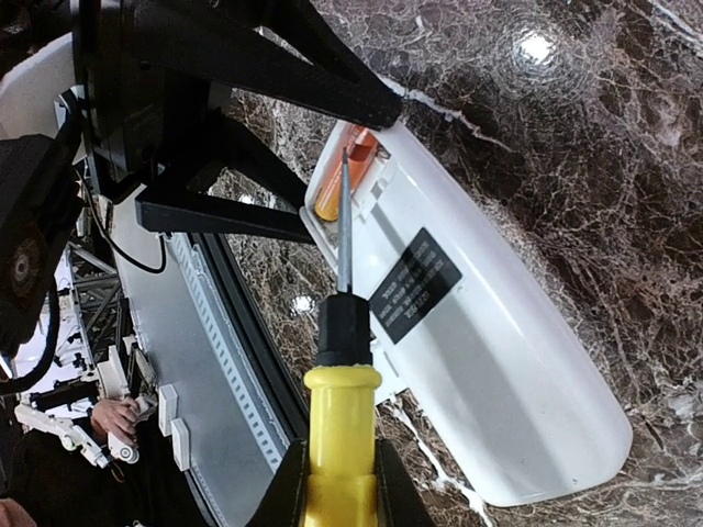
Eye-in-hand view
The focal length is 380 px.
the depth at pixel (556, 334)? Measure in cm. Format: JSON -> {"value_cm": 7.7}
Looking at this photo, what's the depth of pixel (399, 216)? Measure in cm. Format: JSON -> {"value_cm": 10.3}
Which one is closer up, pixel (403, 343) or pixel (532, 312)? Format: JSON -> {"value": "pixel (532, 312)"}
Need depth of pixel (410, 429) from the camera. Measure in cm. Format: JSON -> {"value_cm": 21.9}
How far does pixel (292, 368) lie from the point of view of this shot? Measure in cm. Format: JSON -> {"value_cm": 30.2}
